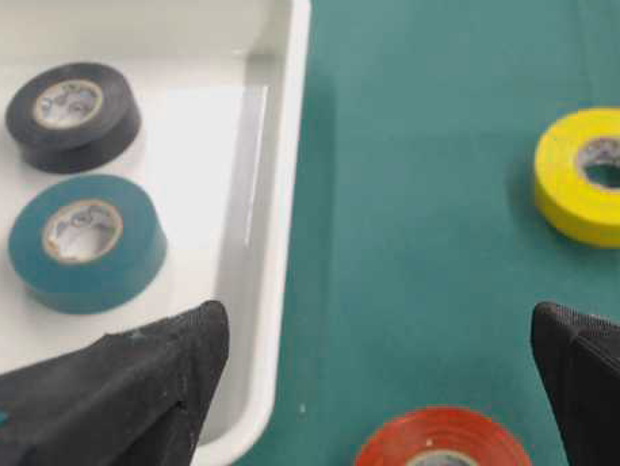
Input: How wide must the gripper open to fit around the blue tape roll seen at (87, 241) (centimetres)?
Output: ~6.9 cm
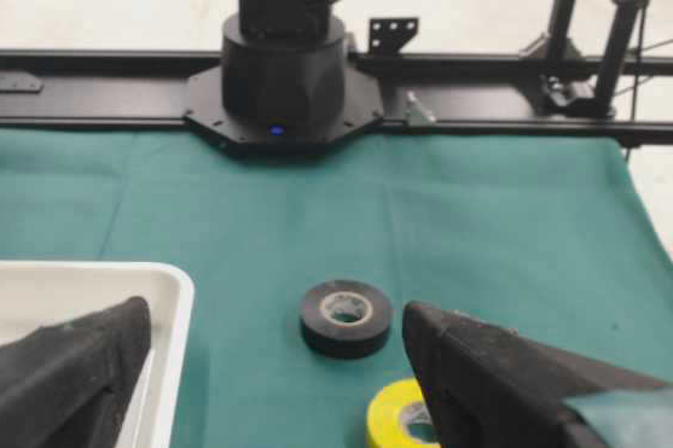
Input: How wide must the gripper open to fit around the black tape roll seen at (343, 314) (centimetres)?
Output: ~6.3 cm
